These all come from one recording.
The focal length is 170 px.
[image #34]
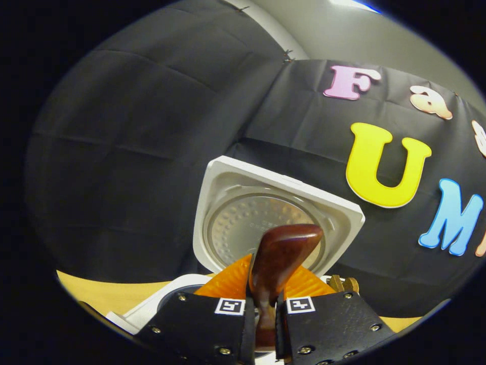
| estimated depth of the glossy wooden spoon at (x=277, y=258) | 66 mm |
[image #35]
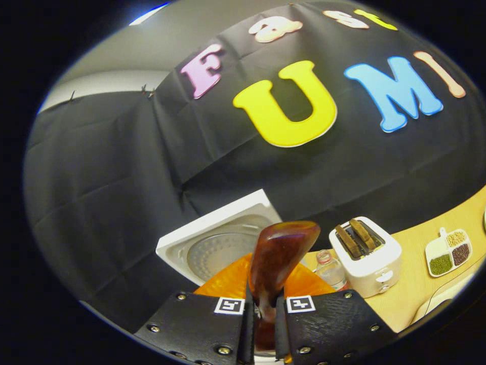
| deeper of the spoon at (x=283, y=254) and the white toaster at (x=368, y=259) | the white toaster |
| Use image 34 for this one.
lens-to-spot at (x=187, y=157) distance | 657 mm |
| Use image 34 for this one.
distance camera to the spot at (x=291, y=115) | 651 mm |
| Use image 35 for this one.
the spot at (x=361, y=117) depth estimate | 370 mm |
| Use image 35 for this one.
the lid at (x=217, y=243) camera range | 219 mm |
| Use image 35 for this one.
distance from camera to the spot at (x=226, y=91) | 559 mm |
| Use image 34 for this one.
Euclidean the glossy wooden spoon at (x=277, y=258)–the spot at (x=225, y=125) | 724 mm |
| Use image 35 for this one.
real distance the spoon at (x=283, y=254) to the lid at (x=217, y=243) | 177 mm |
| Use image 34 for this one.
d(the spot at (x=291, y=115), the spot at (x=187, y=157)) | 496 mm |
